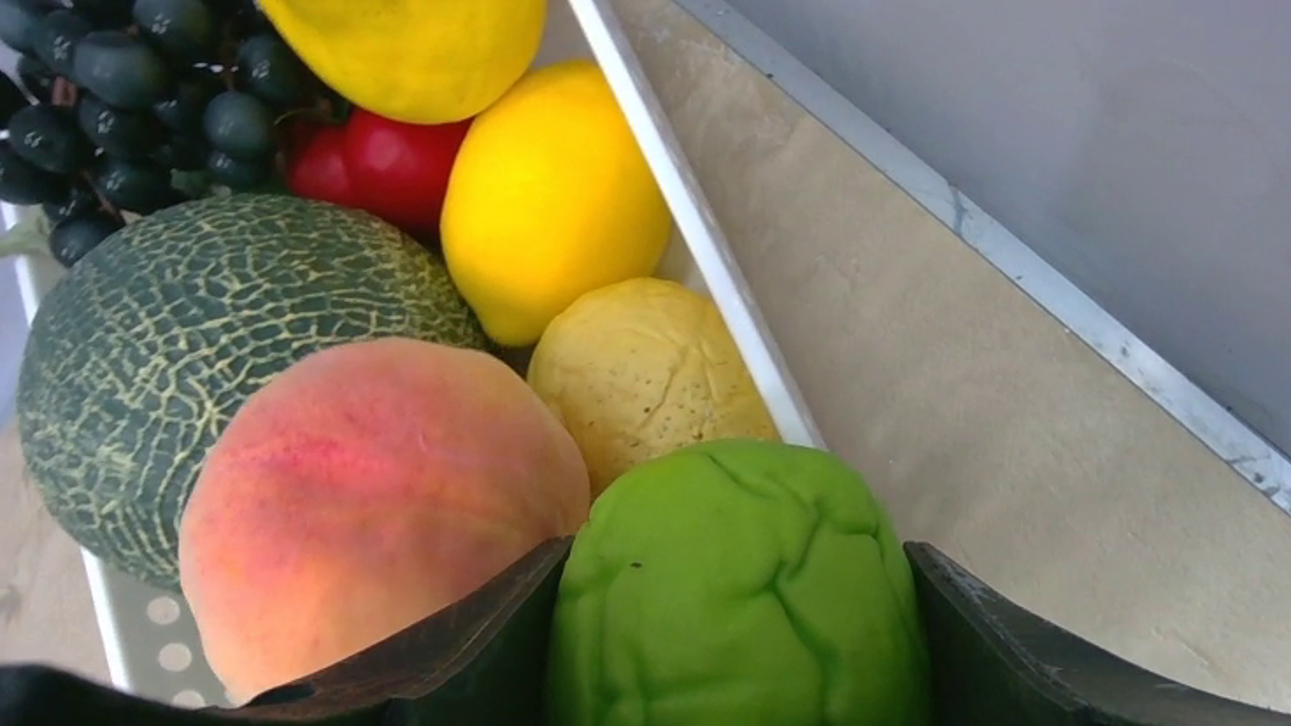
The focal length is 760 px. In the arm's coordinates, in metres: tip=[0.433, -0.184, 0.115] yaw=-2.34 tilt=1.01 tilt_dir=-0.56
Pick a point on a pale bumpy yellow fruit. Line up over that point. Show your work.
Pale bumpy yellow fruit: at (646, 369)
Where the gripper would land: (746, 566)
Gap right in the image ~ -0.037 m
Gap up in the image ~ 0.050 m
Image right, in the arm's axes = (cos(yaw), sin(yaw)) = (cos(-2.34), sin(-2.34)) = (-0.696, -0.718)
Image up, in the arm's axes = (-sin(yaw), cos(yaw)) = (0.718, -0.696)
Move = gap right * image right + gap up * image up = -0.037 * (-0.696, -0.718) + 0.050 * (0.718, -0.696) = (0.062, -0.008) m
Target = tip + move = (0.433, -0.184) + (0.062, -0.008) = (0.495, -0.192) m
Distance to move = sqrt(0.062**2 + (-0.008)**2) = 0.063 m
Lined up to begin with (within 0.02 m)? 0.063 >= 0.02, so no
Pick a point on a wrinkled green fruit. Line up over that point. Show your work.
Wrinkled green fruit: at (737, 649)
Where the gripper would land: (746, 566)
Gap right in the image ~ 0.015 m
Gap up in the image ~ -0.009 m
Image right, in the arm's axes = (cos(yaw), sin(yaw)) = (cos(-2.34), sin(-2.34)) = (-0.696, -0.718)
Image up, in the arm's axes = (-sin(yaw), cos(yaw)) = (0.718, -0.696)
Move = gap right * image right + gap up * image up = 0.015 * (-0.696, -0.718) + (-0.009) * (0.718, -0.696) = (-0.017, -0.005) m
Target = tip + move = (0.433, -0.184) + (-0.017, -0.005) = (0.416, -0.189) m
Distance to move = sqrt((-0.017)**2 + (-0.005)**2) = 0.018 m
Lined up to begin with (within 0.02 m)? 0.018 < 0.02, so yes
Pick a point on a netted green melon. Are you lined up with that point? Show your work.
Netted green melon: at (192, 351)
Where the gripper would land: (746, 566)
Gap right in the image ~ -0.124 m
Gap up in the image ~ 0.048 m
Image right, in the arm's axes = (cos(yaw), sin(yaw)) = (cos(-2.34), sin(-2.34)) = (-0.696, -0.718)
Image up, in the arm's axes = (-sin(yaw), cos(yaw)) = (0.718, -0.696)
Move = gap right * image right + gap up * image up = -0.124 * (-0.696, -0.718) + 0.048 * (0.718, -0.696) = (0.121, 0.056) m
Target = tip + move = (0.433, -0.184) + (0.121, 0.056) = (0.554, -0.128) m
Distance to move = sqrt(0.121**2 + 0.056**2) = 0.133 m
Lined up (within 0.02 m)? 0.133 >= 0.02, so no
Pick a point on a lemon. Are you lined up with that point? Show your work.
Lemon: at (551, 195)
Where the gripper would land: (746, 566)
Gap right in the image ~ -0.064 m
Gap up in the image ~ 0.099 m
Image right, in the arm's axes = (cos(yaw), sin(yaw)) = (cos(-2.34), sin(-2.34)) = (-0.696, -0.718)
Image up, in the arm's axes = (-sin(yaw), cos(yaw)) = (0.718, -0.696)
Move = gap right * image right + gap up * image up = -0.064 * (-0.696, -0.718) + 0.099 * (0.718, -0.696) = (0.116, -0.023) m
Target = tip + move = (0.433, -0.184) + (0.116, -0.023) = (0.549, -0.207) m
Distance to move = sqrt(0.116**2 + (-0.023)**2) = 0.118 m
Lined up (within 0.02 m)? 0.118 >= 0.02, so no
